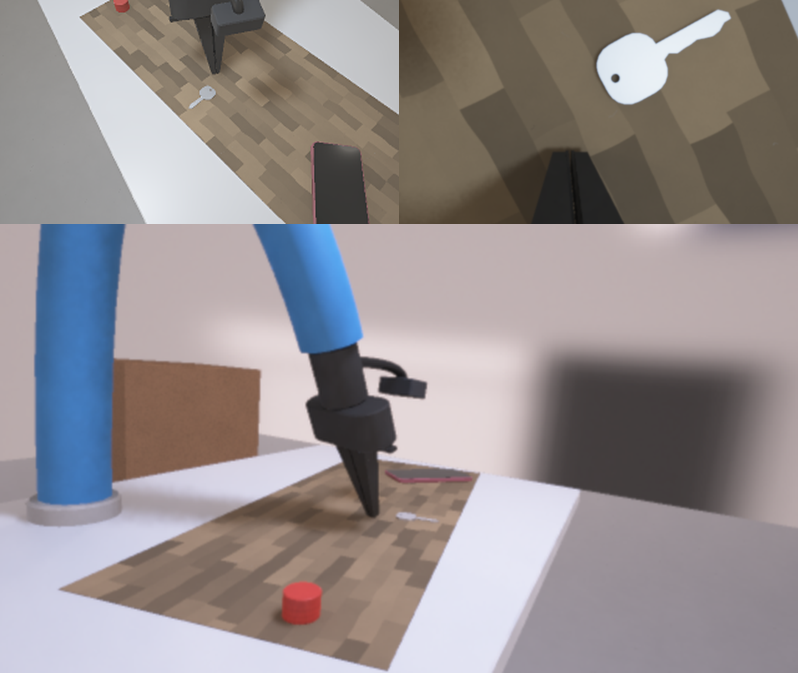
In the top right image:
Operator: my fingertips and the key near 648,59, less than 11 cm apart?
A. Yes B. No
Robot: A
